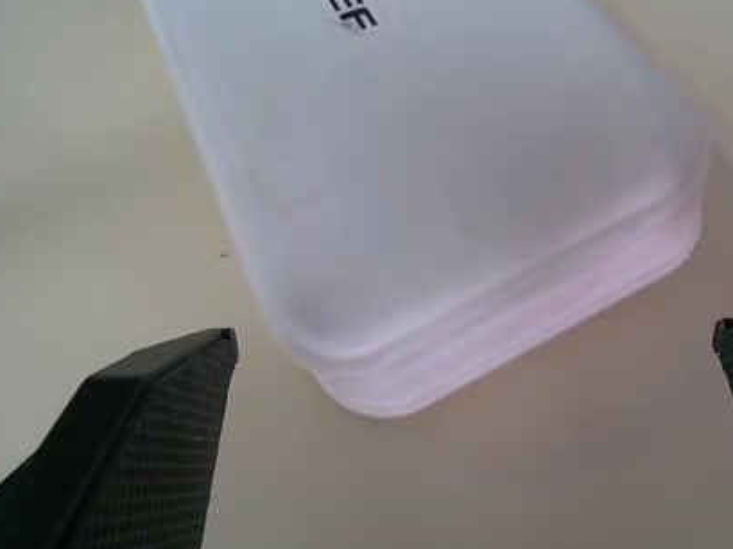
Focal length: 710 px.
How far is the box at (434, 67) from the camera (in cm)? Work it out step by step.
True span ≈ 8.3 cm
Edge pixels: (203, 157), (594, 6)
Span in pixels = √((594 - 203)² + (157 - 6)²) = 419 px
Distance from the camera = focal length × true span / span in pixels = 710 × 8.3 / 419 = 14.1 cm
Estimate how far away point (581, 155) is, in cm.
11.9
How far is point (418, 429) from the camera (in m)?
0.133
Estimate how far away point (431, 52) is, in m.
0.139
